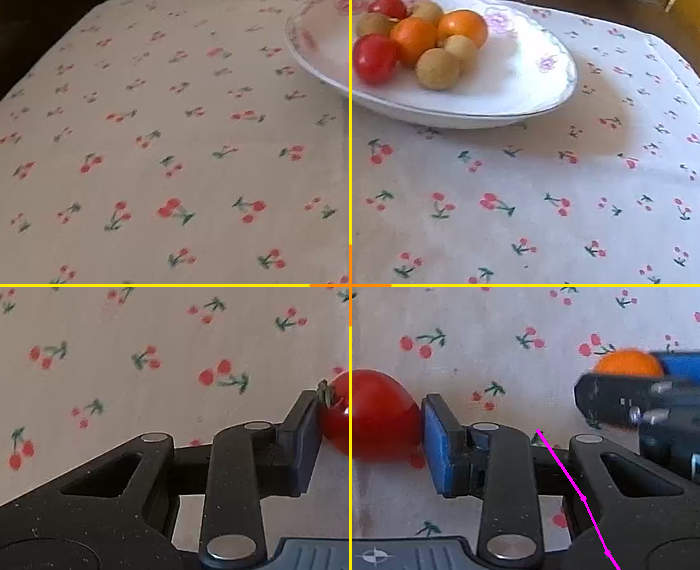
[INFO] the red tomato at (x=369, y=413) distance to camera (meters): 0.14
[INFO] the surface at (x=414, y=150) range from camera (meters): 0.25
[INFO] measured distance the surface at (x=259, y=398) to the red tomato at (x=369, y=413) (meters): 0.06
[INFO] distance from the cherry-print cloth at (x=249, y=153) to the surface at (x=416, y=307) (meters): 0.12
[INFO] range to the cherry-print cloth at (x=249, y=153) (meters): 0.24
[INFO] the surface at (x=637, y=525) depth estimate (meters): 0.06
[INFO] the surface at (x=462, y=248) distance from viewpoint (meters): 0.22
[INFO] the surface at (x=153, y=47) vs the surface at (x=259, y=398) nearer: surface at (x=259, y=398)
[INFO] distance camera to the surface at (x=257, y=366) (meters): 0.18
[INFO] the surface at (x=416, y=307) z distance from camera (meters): 0.20
